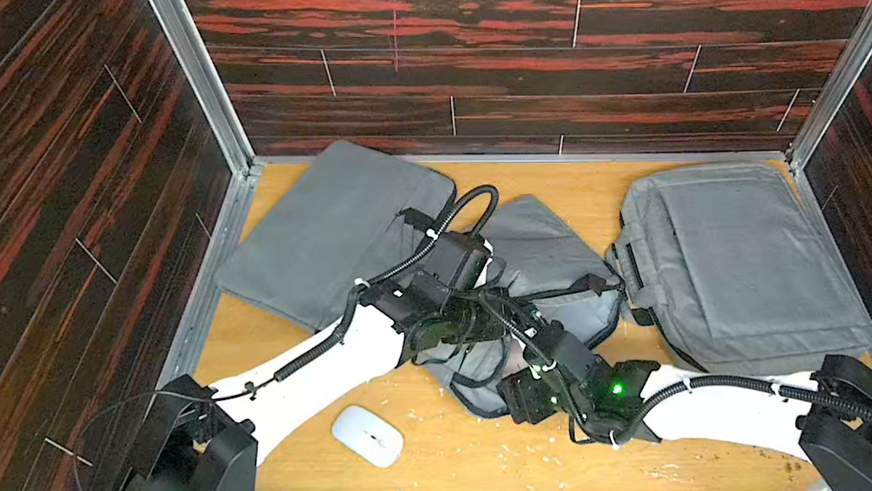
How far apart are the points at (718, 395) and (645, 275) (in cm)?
45.3
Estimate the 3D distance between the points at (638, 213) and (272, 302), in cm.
66.3
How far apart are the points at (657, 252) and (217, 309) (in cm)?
76.9
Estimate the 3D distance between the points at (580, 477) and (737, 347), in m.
0.30
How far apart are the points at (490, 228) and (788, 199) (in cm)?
55.0
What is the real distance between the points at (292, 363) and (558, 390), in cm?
31.6
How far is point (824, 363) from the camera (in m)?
0.49
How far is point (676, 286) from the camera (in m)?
0.96
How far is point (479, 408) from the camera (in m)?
0.83
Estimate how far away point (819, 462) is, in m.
0.44
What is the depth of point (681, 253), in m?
0.99
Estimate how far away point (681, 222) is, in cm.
103.3
